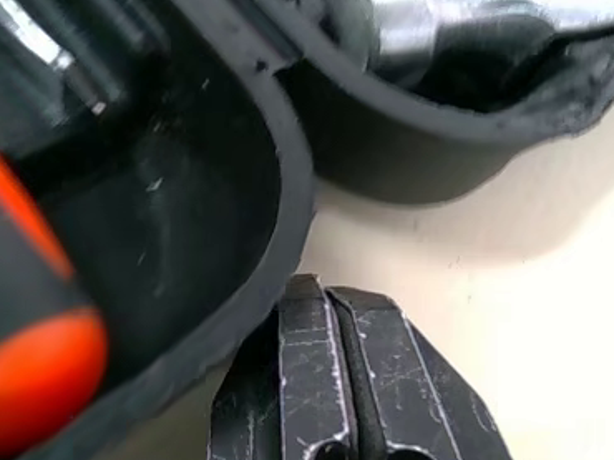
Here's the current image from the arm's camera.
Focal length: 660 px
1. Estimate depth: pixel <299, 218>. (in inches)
3.1
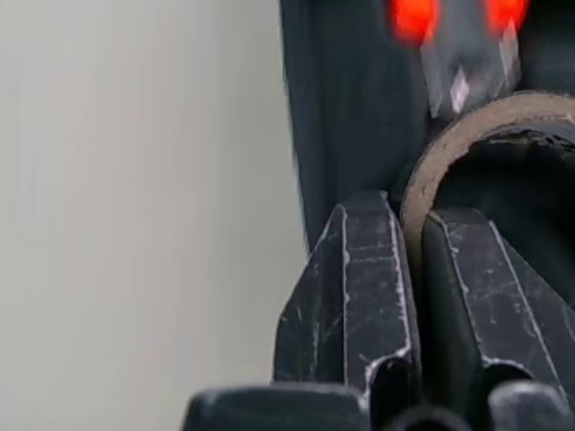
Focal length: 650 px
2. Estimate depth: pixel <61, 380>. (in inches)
5.6
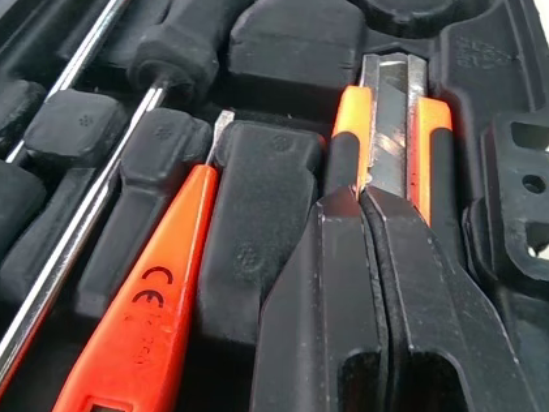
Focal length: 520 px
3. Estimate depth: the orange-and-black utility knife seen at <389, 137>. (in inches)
4.9
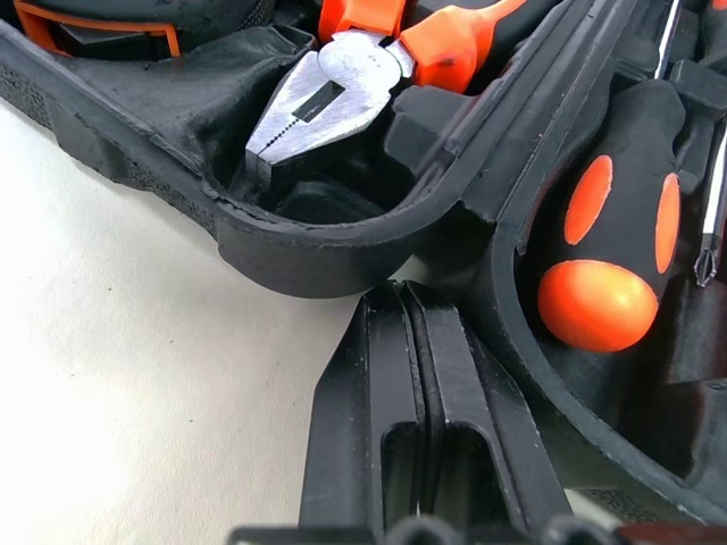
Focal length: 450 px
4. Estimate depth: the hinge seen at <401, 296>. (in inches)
3.2
